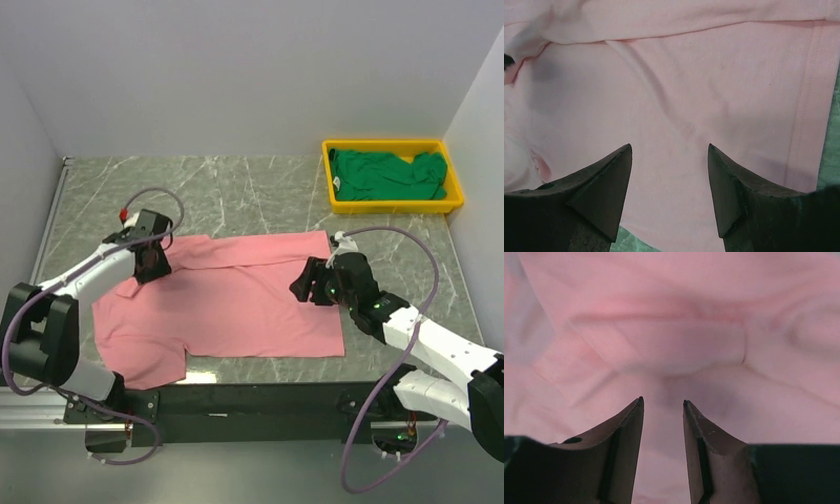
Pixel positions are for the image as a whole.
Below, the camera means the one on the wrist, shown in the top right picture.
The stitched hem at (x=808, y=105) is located 124 millimetres from the end effector's fingertips.
